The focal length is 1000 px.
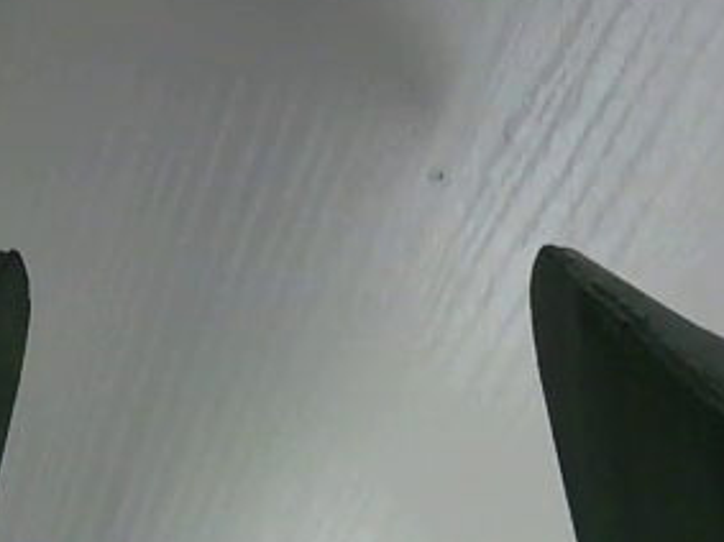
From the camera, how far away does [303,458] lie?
0.674ft

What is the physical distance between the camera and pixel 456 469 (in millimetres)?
211

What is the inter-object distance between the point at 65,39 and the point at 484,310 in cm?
9.1

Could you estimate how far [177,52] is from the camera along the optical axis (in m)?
0.16

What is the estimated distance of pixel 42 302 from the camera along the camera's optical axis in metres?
0.18

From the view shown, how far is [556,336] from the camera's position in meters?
0.14

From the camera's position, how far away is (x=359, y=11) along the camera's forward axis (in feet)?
0.52

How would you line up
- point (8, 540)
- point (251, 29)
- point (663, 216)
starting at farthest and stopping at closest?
1. point (8, 540)
2. point (663, 216)
3. point (251, 29)

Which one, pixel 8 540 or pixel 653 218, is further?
pixel 8 540

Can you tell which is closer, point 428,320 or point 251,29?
point 251,29

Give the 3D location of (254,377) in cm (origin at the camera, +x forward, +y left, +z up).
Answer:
(19.4, 2.1, -2.0)

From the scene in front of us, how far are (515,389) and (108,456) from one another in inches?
3.21

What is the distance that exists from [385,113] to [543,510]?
96mm

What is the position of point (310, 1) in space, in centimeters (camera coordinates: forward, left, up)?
(15.8, 0.8, 4.4)

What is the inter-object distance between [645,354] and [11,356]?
0.282 feet

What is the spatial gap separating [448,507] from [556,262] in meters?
0.09

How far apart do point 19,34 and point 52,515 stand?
103 millimetres

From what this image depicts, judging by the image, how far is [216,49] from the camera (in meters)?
0.16

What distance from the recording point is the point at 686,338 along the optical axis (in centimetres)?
11.0

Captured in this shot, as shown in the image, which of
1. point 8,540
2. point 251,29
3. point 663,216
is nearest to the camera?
point 251,29

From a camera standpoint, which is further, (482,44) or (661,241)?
(661,241)

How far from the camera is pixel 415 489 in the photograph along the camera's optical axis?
0.698ft

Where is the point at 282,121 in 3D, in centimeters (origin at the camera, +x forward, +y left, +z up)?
(16.8, 1.4, 2.5)
